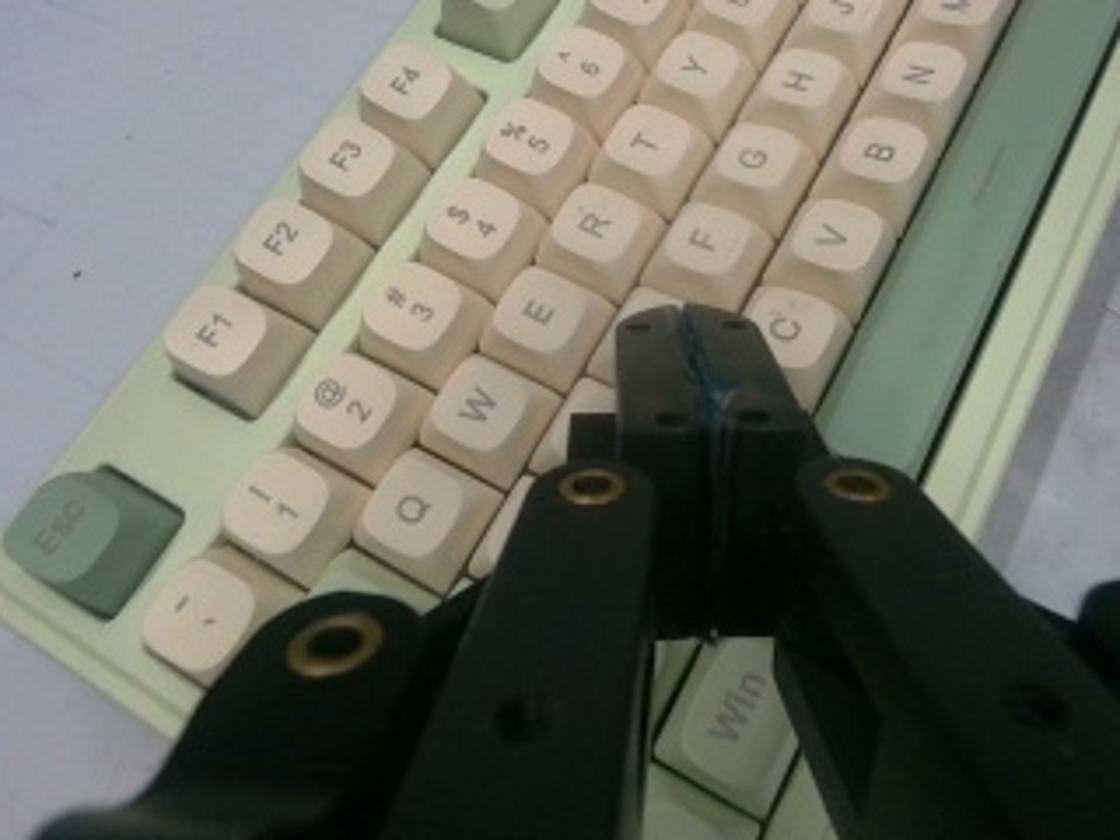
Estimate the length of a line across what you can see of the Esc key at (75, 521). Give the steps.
True size: about 2.0 cm
Edges: (35, 495), (148, 571)
Size in the image = sqrt((148 - 35)^2 + (571 - 495)^2) = 136 px
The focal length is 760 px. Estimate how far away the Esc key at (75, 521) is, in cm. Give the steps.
Distance = focal length * true size / size in the image = 760 * 2.0 / 136 = 11.2 cm
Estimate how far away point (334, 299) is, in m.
0.134
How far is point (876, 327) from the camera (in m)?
0.121
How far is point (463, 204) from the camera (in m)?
0.132
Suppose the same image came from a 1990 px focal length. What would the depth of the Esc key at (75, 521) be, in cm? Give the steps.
Distance = focal length * true size / size in the image = 1990 * 2.0 / 136 = 29.3 cm
